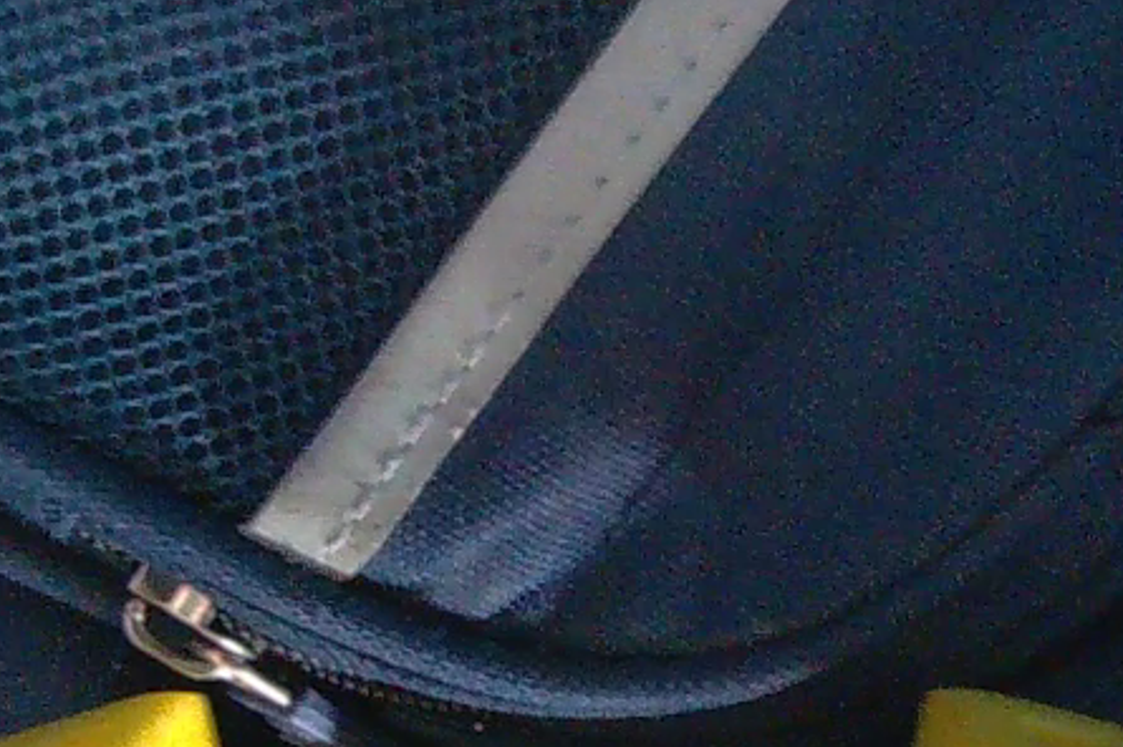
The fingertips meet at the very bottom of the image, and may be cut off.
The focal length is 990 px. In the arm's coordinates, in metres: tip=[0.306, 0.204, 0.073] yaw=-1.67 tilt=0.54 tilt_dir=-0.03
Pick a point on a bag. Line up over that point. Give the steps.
Bag: pixel (463, 468)
Spot straight below the gripper: (566, 723)
Error right in the picture ~ -0.010 m
Error up in the picture ~ 0.026 m
Picture right, in the arm's axes = (cos(yaw), sin(yaw)) = (cos(-1.67), sin(-1.67)) = (-0.099, -0.995)
Picture up, in the arm's axes = (-sin(yaw), cos(yaw)) = (0.995, -0.099)
Move = error right * picture right + error up * picture up = -0.010 * (-0.099, -0.995) + 0.026 * (0.995, -0.099) = (0.027, 0.007) m
New position = tip + move = (0.306, 0.204) + (0.027, 0.007) = (0.333, 0.211) m
Length of the move = sqrt(0.027**2 + 0.007**2) = 0.028 m
Already lined up (within 0.02 m)? 0.028 >= 0.02, so no
